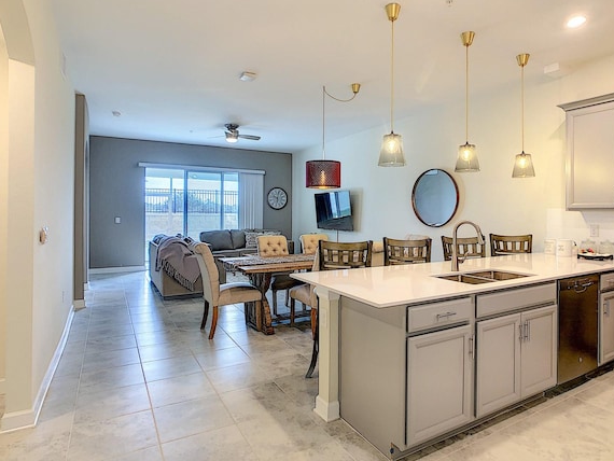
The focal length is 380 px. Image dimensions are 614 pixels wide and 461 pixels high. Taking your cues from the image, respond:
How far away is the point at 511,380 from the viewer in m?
2.31

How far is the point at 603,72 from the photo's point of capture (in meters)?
3.48

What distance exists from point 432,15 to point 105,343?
414 cm

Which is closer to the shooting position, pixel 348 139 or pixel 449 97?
pixel 449 97

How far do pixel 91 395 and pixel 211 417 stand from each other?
0.97 metres

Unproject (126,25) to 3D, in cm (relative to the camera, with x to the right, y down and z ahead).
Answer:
(-145, -165, 305)

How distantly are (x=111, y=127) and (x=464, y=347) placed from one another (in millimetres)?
7106

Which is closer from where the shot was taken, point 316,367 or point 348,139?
point 316,367

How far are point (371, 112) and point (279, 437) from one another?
462 centimetres

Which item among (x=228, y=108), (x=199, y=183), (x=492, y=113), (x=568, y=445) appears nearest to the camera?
(x=568, y=445)

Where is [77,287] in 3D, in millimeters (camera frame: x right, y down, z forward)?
(-3026, 741, 5115)

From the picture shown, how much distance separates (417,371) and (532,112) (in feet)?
11.6

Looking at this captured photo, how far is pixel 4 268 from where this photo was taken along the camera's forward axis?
280cm

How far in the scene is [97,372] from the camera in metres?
3.14

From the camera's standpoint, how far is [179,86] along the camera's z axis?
14.9 feet

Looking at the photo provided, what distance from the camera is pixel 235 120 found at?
20.1 ft

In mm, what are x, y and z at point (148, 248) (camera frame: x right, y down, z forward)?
(-3244, 358, 7872)

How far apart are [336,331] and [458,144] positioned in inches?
143

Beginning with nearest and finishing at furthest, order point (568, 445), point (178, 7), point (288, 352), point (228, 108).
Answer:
point (568, 445)
point (178, 7)
point (288, 352)
point (228, 108)

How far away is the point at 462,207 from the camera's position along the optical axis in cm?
493

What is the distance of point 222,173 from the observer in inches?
353

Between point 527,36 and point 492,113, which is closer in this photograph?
point 527,36

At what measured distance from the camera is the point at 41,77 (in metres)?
2.48
